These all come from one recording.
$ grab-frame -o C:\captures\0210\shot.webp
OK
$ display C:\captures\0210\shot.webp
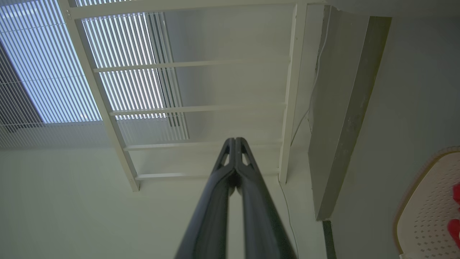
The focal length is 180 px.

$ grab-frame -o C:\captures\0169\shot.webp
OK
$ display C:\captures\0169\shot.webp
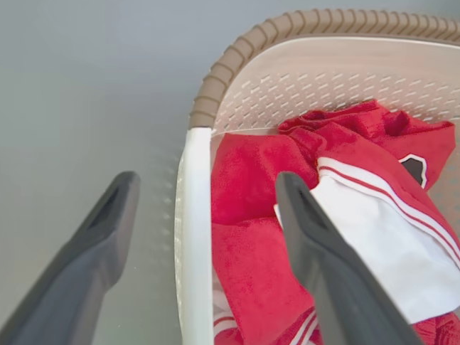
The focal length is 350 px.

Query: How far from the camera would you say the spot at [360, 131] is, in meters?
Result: 0.224 metres
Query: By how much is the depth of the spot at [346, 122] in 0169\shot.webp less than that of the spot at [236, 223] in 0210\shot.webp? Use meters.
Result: 0.684 metres
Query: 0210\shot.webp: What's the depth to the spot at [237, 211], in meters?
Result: 0.928 metres
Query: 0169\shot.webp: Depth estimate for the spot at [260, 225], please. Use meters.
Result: 0.213 metres
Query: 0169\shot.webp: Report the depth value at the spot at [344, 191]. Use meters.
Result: 0.206 metres
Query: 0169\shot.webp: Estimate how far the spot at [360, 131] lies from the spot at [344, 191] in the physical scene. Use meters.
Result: 0.043 metres
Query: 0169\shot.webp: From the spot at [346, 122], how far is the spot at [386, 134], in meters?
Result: 0.031 metres
